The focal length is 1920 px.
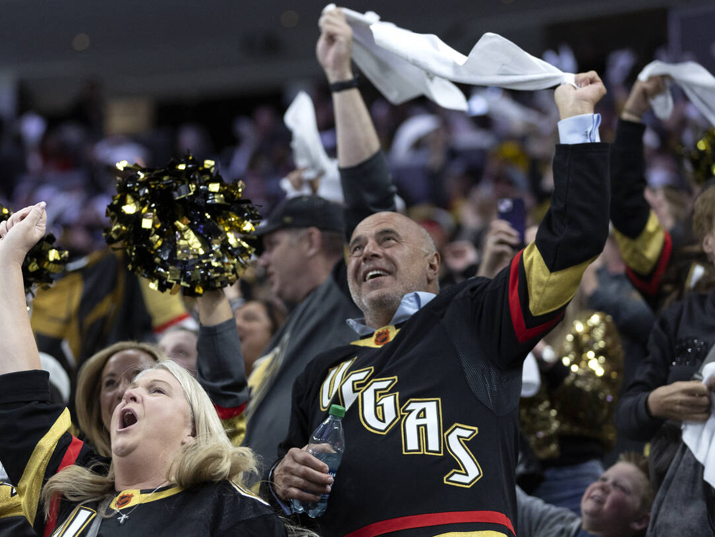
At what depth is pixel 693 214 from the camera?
768 centimetres

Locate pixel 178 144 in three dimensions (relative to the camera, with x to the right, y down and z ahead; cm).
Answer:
(-266, -185, 2851)

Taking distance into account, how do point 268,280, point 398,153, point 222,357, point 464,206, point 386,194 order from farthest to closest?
point 398,153
point 464,206
point 268,280
point 386,194
point 222,357

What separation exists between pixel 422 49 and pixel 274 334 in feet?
10.1

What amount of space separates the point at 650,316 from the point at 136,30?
21521 millimetres

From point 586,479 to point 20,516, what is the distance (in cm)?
376

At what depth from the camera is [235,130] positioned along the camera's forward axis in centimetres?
3034

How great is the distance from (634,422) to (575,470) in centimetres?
179

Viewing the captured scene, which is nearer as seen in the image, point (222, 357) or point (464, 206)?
point (222, 357)

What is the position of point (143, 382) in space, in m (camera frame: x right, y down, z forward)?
(-0.63, 0.34, 5.64)

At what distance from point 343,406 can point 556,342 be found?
2.99m

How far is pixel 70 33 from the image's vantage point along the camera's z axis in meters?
29.9

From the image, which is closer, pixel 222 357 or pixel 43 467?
pixel 43 467

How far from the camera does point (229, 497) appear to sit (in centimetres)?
516

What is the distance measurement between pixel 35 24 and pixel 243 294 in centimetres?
1783

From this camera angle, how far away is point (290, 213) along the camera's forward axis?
9.47 meters

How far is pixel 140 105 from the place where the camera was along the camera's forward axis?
107 ft

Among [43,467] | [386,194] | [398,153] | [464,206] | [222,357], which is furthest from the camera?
[398,153]

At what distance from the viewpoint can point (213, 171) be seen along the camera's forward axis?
6.93 metres

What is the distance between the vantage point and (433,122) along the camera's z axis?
1992cm

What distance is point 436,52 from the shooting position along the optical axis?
704 centimetres

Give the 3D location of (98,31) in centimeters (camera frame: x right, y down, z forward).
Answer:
(-403, -368, 2980)
